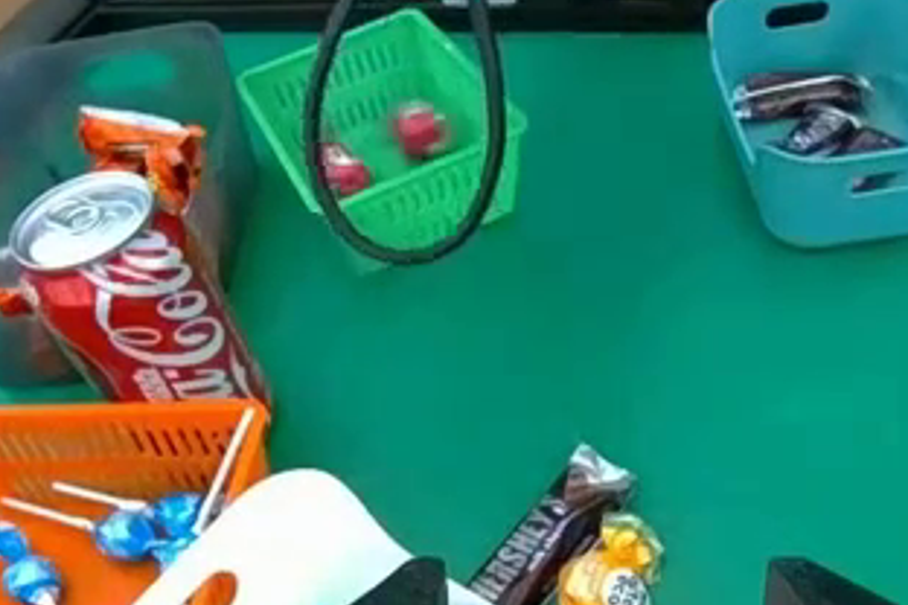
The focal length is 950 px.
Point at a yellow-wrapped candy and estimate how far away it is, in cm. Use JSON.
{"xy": [606, 580], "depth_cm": 32.1}
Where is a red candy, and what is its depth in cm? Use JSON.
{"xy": [417, 126], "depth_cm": 51.9}
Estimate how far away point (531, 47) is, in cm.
59.6
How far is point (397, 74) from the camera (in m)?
0.549
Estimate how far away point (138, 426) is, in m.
0.374
